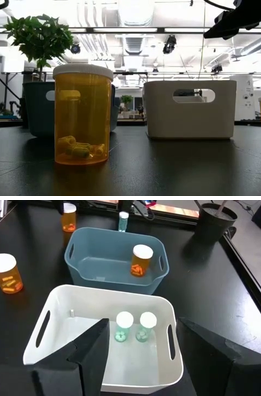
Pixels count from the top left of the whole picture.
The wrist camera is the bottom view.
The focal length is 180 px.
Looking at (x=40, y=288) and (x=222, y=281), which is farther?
(x=222, y=281)

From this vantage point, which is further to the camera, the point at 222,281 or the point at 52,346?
the point at 222,281

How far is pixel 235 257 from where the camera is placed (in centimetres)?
54.6

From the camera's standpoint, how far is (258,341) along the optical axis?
1.191 ft

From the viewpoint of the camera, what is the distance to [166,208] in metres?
0.689

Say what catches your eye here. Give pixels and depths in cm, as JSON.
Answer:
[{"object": "white bin", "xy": [55, 322], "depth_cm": 28.8}]

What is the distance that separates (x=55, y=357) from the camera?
0.203ft

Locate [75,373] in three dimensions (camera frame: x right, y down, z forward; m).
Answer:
(-0.017, 0.023, 0.054)

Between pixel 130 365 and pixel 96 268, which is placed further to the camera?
pixel 96 268

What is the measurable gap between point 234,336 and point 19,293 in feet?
1.459

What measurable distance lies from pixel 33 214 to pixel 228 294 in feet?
2.029

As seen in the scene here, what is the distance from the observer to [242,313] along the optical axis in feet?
1.341

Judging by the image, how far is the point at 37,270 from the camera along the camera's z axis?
396 mm

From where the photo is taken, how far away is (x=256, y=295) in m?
0.453

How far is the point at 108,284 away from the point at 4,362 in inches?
8.14

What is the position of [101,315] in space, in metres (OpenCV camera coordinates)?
(-0.055, 0.031, 0.326)

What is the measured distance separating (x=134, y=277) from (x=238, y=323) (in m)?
0.255

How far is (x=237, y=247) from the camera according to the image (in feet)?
7.731
